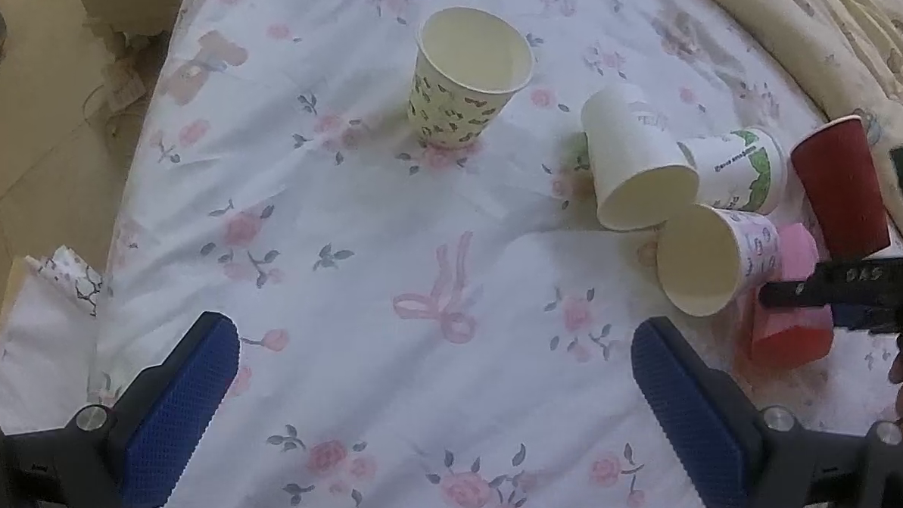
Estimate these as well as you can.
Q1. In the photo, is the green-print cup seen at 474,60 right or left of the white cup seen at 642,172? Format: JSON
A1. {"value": "left"}

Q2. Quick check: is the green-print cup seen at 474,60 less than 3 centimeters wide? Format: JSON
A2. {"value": false}

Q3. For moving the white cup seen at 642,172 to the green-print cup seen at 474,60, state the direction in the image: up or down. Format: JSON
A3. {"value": "up"}

